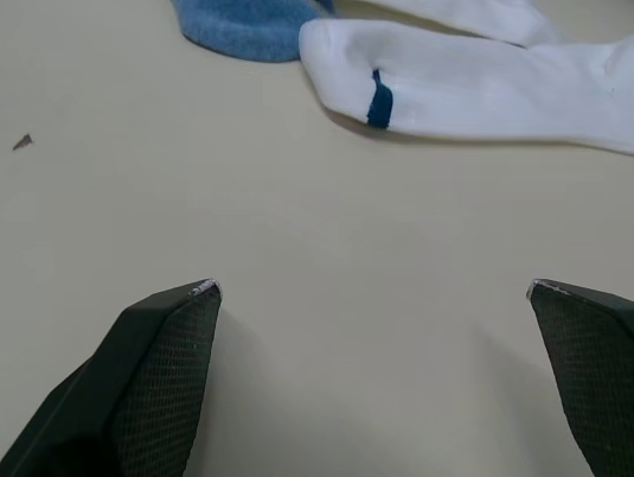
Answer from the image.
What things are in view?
White and blue socks, gripper fingers, a small dark speck
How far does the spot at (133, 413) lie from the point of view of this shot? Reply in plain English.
Approximately 6.1 centimetres.
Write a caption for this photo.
An open gripper hovers above a pale surface with socks lying just ahead of it.
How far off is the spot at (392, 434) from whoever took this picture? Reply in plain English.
Roughly 9.8 centimetres from the viewpoint.
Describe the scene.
A gripper with two dark, textured fingers is held open over a plain, pale surface. White and blue fabric items that look like socks lie at the top of the view. A tiny dark speck sits on the surface at the left.
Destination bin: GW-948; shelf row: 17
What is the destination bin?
GW-948
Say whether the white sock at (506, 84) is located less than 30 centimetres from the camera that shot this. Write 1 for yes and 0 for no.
1
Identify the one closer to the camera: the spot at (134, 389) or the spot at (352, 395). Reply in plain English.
It looks like the spot at (134, 389) is nearer.
